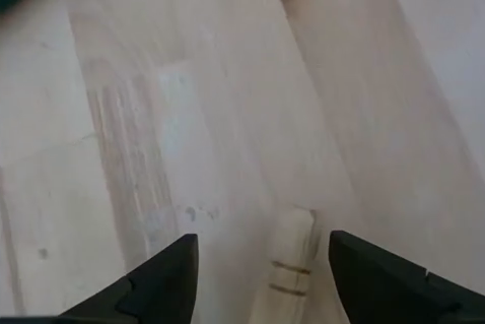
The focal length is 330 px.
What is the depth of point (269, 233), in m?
0.127
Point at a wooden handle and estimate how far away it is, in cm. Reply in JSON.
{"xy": [276, 313], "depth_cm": 11.5}
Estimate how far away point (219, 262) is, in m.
0.127
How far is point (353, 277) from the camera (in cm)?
8.9
